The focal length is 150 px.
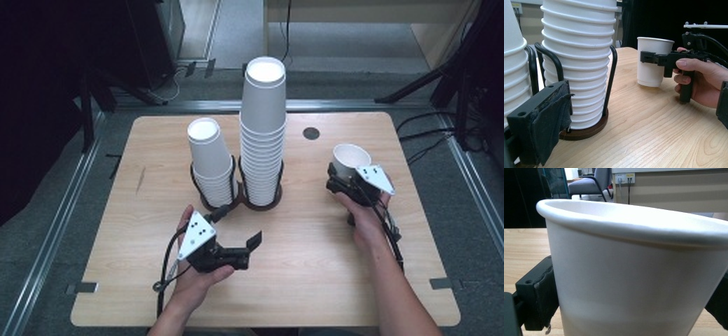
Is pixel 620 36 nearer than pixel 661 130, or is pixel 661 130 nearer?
pixel 661 130

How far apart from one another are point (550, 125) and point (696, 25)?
30.0cm

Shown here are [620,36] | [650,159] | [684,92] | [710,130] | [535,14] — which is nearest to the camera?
[650,159]

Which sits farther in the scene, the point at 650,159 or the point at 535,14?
the point at 535,14

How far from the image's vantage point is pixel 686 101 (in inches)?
12.87

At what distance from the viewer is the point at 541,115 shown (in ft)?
0.225

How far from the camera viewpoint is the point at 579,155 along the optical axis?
212mm

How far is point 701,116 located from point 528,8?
1.564 metres

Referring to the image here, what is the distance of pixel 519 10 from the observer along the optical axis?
1309 millimetres

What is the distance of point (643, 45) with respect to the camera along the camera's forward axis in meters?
0.338

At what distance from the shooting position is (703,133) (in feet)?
0.879

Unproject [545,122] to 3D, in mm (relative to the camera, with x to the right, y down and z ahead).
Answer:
(-32, 18, 72)

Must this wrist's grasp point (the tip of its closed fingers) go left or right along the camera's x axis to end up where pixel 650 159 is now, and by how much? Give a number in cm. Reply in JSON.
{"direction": "right", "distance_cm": 3.1}

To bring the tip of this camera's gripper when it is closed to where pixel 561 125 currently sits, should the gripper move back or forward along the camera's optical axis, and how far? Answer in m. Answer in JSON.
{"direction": "back", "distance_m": 0.026}

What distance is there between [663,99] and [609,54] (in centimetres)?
20.7

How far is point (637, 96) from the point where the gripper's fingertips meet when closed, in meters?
0.240

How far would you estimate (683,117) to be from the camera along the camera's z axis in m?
0.301

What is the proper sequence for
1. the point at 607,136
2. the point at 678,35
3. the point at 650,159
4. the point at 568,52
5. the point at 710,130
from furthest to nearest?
the point at 678,35
the point at 710,130
the point at 607,136
the point at 650,159
the point at 568,52

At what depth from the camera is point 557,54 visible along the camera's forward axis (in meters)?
0.176

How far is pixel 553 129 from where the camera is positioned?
0.079 metres

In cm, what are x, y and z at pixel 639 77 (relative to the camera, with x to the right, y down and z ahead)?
(5.8, -1.6, 37.1)

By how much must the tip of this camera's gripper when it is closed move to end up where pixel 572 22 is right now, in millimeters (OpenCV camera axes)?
(-63, -70, 47)

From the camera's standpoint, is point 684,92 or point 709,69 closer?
point 709,69

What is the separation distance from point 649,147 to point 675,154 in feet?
0.129

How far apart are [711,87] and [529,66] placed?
30.8 cm

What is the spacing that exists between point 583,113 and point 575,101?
24mm

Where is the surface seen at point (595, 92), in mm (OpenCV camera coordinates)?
(-28, 11, 217)
